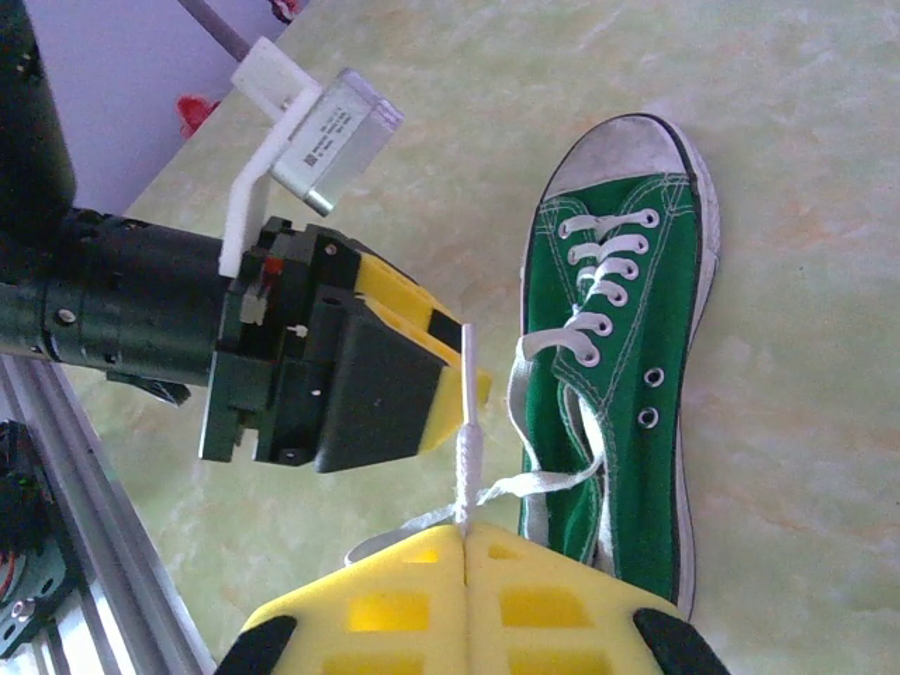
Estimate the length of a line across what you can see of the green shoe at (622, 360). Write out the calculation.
Physical span ≈ 6.8 cm
Opposite edges: (518, 353), (683, 365)
Span in the image = sqrt((683 - 518)^2 + (365 - 353)^2) = 165 px
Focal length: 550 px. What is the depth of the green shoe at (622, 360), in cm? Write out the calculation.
Depth = focal length * physical span / span in the image = 550 * 6.8 / 165 = 22.7 cm
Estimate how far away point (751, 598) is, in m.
0.199
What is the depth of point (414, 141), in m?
0.414
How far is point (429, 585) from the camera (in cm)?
7.0
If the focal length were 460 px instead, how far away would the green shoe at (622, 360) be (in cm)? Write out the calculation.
Depth = focal length * physical span / span in the image = 460 * 6.8 / 165 = 19.0 cm
